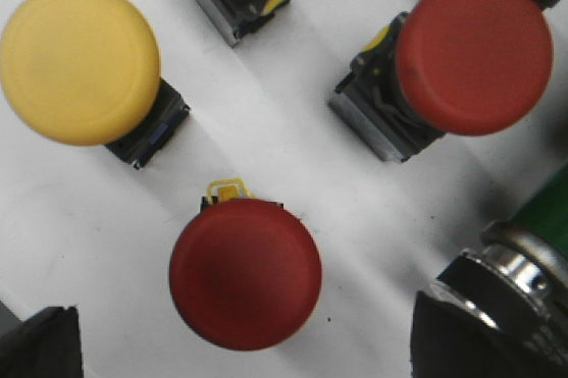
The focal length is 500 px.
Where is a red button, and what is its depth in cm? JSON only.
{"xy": [246, 267], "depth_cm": 12.3}
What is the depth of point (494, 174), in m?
0.200
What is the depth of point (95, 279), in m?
0.196
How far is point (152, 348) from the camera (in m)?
0.198
